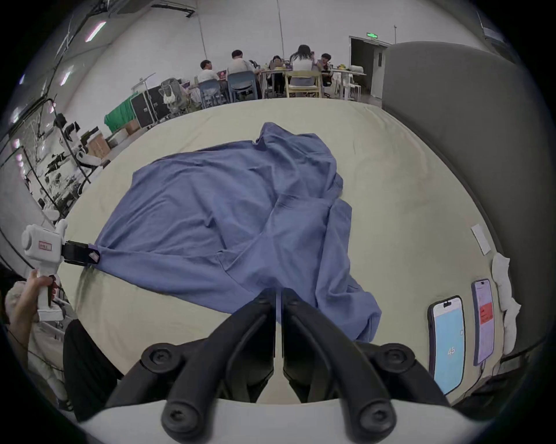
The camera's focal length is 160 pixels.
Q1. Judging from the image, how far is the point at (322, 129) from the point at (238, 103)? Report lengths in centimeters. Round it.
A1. Estimated: 87 cm.

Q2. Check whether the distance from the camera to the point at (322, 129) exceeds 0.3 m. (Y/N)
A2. Y.

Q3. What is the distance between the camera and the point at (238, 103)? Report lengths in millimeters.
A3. Estimated at 996 mm.

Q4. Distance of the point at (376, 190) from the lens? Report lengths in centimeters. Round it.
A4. Close to 30 cm.

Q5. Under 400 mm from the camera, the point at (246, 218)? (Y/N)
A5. Y.

